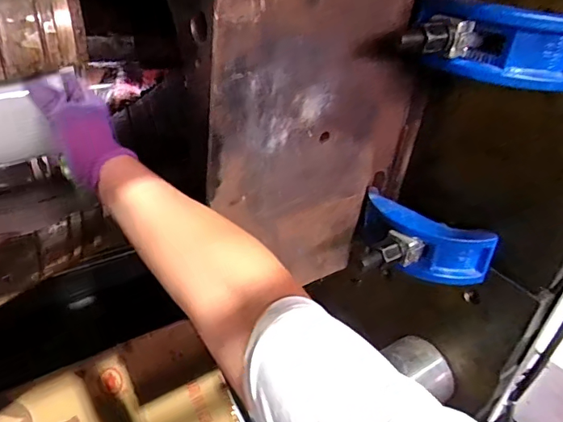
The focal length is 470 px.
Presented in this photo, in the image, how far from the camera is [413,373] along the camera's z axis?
0.75 meters

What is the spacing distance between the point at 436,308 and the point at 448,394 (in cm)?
13.9

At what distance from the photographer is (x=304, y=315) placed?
34.1 centimetres

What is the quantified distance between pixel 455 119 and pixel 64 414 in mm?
1068

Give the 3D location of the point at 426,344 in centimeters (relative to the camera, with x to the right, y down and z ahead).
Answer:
(23.2, 21.3, 78.3)

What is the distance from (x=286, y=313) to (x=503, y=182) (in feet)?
1.42

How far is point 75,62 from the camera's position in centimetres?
45.4

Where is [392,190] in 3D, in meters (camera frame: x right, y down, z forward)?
(0.176, -0.034, 0.756)

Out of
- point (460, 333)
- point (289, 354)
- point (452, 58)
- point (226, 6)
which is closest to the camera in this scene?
point (289, 354)

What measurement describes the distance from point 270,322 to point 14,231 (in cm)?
33.3

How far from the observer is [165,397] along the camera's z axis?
1.20 metres

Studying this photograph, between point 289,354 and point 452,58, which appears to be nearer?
point 289,354

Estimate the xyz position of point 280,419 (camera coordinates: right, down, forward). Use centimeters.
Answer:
(-0.1, 12.7, 29.5)

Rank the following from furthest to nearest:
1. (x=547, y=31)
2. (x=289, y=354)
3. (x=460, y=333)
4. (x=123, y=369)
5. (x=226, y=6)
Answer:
(x=123, y=369) → (x=460, y=333) → (x=547, y=31) → (x=226, y=6) → (x=289, y=354)

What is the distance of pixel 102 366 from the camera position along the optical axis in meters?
1.18

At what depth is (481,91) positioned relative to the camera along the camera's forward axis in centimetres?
58.0

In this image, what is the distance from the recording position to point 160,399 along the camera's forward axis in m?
1.20

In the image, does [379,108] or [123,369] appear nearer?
[379,108]

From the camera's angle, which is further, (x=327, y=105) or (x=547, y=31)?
(x=327, y=105)

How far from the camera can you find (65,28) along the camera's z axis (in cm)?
43.7

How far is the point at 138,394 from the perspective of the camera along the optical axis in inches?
46.70

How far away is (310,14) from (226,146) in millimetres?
161

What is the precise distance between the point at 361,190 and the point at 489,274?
8.10 inches
